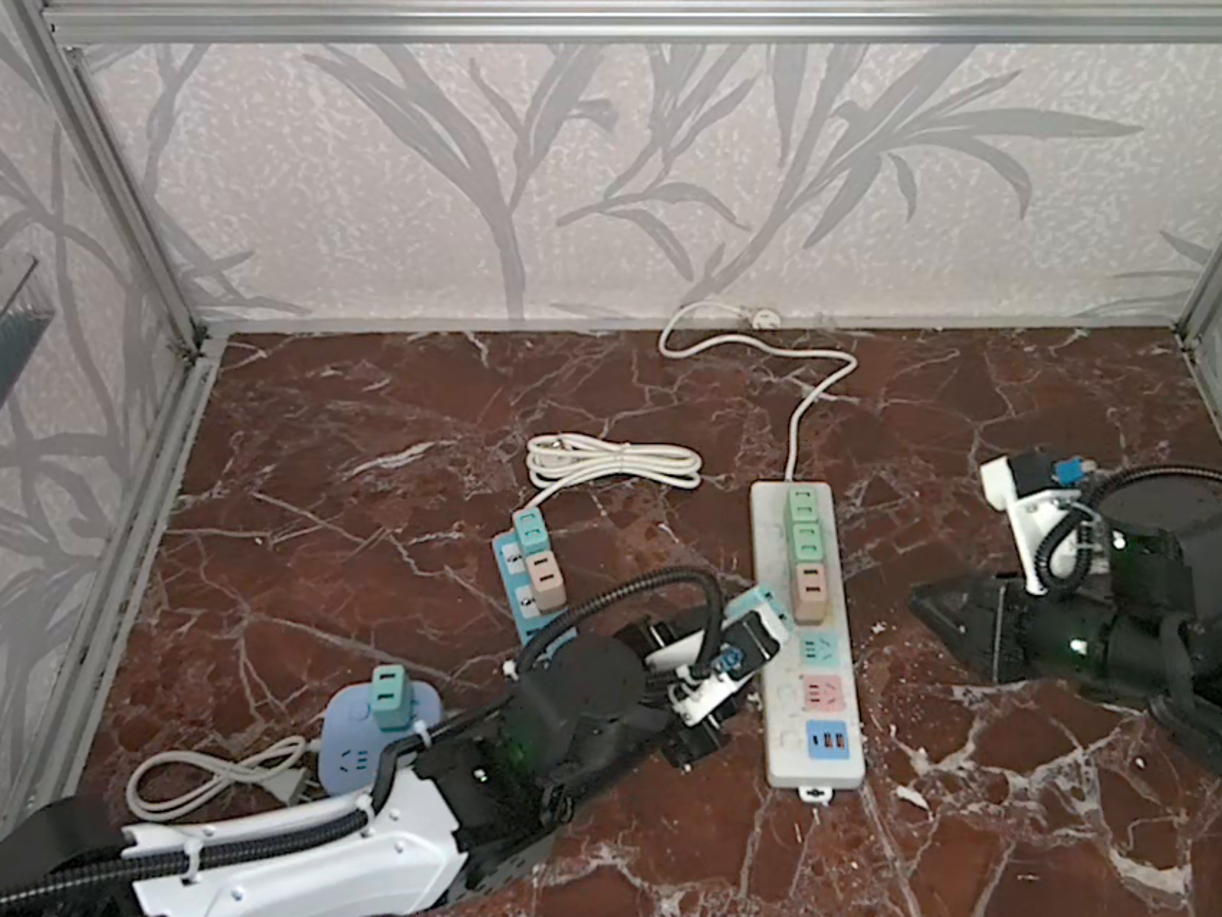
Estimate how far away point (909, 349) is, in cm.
123.4
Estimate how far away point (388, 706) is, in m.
0.870
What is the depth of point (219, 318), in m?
1.281
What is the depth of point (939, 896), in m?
0.842
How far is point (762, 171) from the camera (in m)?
1.137
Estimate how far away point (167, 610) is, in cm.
101.3
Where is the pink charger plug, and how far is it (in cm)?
(547, 572), 95.7 cm
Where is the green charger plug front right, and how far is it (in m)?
(802, 515), 0.998 m
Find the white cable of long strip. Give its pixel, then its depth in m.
(853, 362), 1.185 m
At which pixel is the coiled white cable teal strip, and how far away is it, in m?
(552, 460), 1.092 m
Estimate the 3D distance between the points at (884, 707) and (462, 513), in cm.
45.7
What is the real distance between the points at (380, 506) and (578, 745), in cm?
54.3
